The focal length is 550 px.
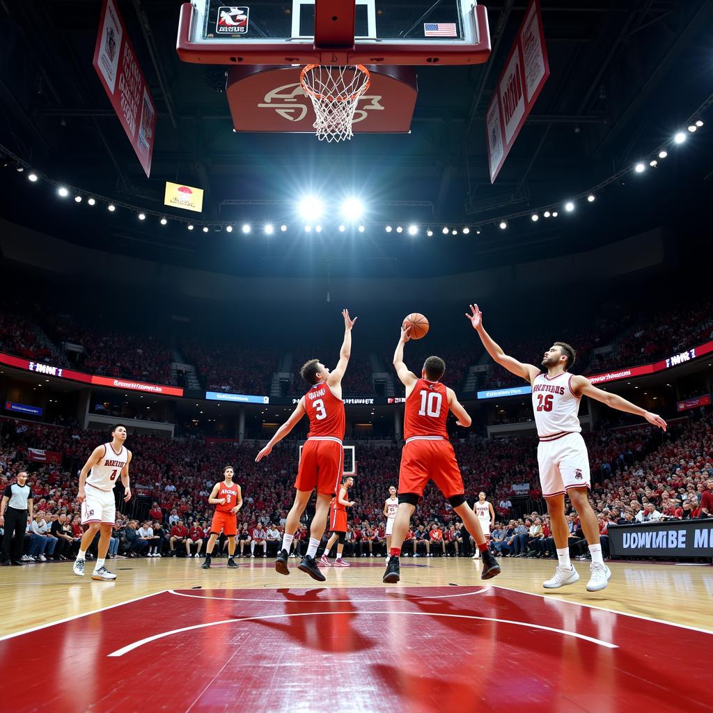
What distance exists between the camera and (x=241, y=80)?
9.27 meters

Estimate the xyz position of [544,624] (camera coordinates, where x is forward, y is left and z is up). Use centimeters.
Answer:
(332, -114, -163)

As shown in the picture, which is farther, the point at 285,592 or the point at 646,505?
the point at 646,505

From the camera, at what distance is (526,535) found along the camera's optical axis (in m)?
17.7

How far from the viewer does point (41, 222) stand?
2756 cm

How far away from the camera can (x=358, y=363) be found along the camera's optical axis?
34.5 m

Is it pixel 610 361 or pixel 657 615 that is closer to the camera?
pixel 657 615

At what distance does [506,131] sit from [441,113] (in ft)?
21.5

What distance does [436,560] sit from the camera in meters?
15.4

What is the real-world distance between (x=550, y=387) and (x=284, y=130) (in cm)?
758

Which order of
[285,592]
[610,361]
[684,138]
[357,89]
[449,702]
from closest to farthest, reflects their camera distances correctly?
1. [449,702]
2. [285,592]
3. [357,89]
4. [684,138]
5. [610,361]

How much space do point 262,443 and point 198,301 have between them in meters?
9.86

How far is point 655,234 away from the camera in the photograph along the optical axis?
2800 cm

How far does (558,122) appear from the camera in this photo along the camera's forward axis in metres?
18.2

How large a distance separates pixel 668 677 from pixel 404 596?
3215 mm

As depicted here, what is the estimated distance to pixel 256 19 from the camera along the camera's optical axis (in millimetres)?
7316

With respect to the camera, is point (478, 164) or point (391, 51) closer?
point (391, 51)

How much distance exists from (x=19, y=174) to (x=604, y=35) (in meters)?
21.3

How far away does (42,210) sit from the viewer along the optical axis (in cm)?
2623

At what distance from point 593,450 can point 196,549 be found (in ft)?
58.7

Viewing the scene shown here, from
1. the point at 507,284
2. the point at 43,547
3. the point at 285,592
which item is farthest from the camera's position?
the point at 507,284

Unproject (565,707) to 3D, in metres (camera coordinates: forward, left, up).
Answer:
(1.78, -0.68, -1.14)

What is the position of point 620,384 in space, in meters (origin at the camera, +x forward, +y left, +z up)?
(27.53, -13.29, -1.39)
